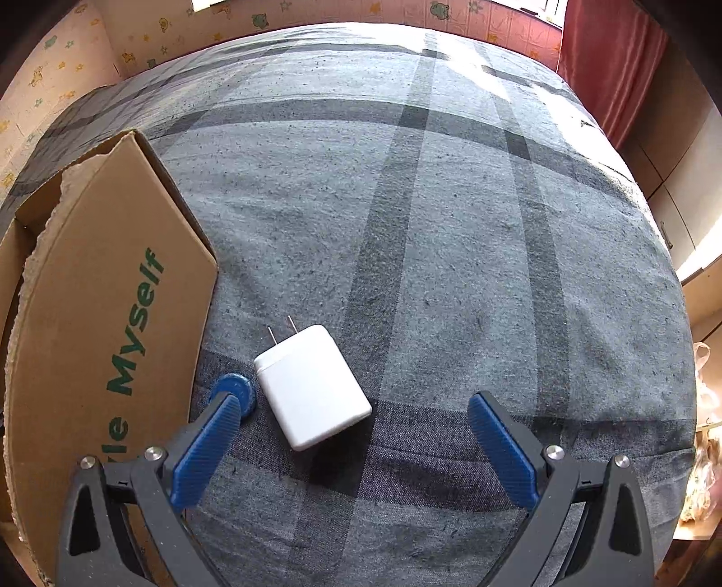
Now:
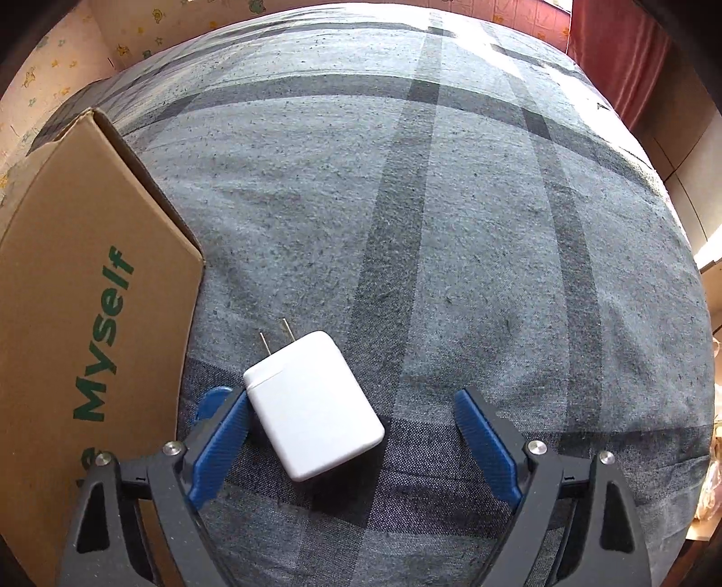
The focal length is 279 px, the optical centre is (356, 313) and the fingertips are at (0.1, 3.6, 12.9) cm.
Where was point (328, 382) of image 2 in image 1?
[325, 365]
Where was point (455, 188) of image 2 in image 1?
[436, 207]
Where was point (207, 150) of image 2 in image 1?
[218, 167]
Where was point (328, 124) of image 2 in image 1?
[327, 148]
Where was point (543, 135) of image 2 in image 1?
[522, 156]
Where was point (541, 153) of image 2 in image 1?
[519, 173]
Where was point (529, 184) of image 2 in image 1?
[505, 203]
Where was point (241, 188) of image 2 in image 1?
[250, 204]
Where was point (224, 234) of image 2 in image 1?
[236, 244]
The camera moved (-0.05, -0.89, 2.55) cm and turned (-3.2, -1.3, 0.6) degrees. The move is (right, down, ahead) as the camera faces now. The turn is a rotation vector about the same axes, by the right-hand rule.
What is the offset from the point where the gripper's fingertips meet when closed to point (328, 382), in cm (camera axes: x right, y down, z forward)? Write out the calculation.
Match in image 1: (325, 365)
Lens distortion: small
With the camera's turn undone = (325, 365) rotated by (3.2, 1.3, -0.6) degrees = (332, 349)
Parallax in y = 349 - 382 = -33 px
Pixels from centre = 349 - 313 = 36 px
Depth = (focal length * move down - pixels from centre * move ahead) / parallax = (279 * (-0.89) - 36 * 2.55) / (-33) = (-248.31 - 91.8) / (-33) = -340.11 / (-33) = 10.3 cm
Right of the camera = (x - centre x) * depth / focal length = (328 - 356) * 10.3 / 279 = -1.0 cm
Down from the camera = (y - centre y) * depth / focal length = (382 - 313) * 10.3 / 279 = 2.5 cm
Offset = (right, down, depth) - fingertips = (-1.0, 2.5, 10.3) - (0.1, 3.6, 12.9) = (-1.1, -1.1, -2.6) cm
Would the fingertips close on that exact spot? maybe
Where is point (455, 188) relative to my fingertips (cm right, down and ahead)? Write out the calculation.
Match in image 1: (436, 207)
Lens distortion: too large to triangulate
Depth ≈ 15.1 cm
Right of the camera ≈ 6.1 cm
Down from the camera ≈ -7.7 cm
Offset = (right, down, depth) - fingertips = (6.1, -7.7, 15.1) - (0.1, 3.6, 12.9) = (6.0, -11.3, 2.2) cm
Would the fingertips close on that exact spot? no
